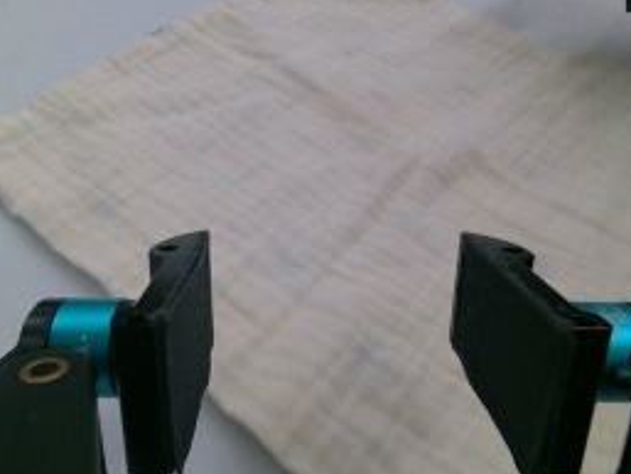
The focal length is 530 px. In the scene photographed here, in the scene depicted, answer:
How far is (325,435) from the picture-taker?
0.158 m

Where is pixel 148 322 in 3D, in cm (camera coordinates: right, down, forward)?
(-2.3, 1.2, 7.1)

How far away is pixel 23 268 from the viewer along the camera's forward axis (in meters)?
0.180

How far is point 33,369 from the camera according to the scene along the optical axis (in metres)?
0.065

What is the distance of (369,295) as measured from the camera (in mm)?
194

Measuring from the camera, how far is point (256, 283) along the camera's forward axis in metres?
0.191

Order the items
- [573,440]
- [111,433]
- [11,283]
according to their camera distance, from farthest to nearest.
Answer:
1. [11,283]
2. [111,433]
3. [573,440]

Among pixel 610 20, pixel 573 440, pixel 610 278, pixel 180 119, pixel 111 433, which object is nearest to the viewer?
pixel 573 440

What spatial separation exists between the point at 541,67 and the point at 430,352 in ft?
0.699

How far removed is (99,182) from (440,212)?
142mm

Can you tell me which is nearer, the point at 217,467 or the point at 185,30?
the point at 217,467

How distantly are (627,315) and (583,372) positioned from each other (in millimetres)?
15

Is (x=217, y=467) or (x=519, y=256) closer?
(x=519, y=256)

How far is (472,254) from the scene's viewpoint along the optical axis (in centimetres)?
10.3

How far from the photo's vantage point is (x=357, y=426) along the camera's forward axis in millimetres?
161

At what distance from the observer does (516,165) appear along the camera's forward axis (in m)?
0.254

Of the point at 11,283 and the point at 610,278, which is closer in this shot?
the point at 11,283

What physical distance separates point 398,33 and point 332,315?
0.208 meters

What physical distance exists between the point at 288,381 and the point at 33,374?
11.0 centimetres

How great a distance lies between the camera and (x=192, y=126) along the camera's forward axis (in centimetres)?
24.4

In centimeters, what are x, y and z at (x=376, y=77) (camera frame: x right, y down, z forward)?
(3.2, -8.5, 28.9)

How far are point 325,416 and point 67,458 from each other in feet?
0.386

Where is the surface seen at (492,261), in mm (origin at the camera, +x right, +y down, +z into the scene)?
(30, 4, 94)
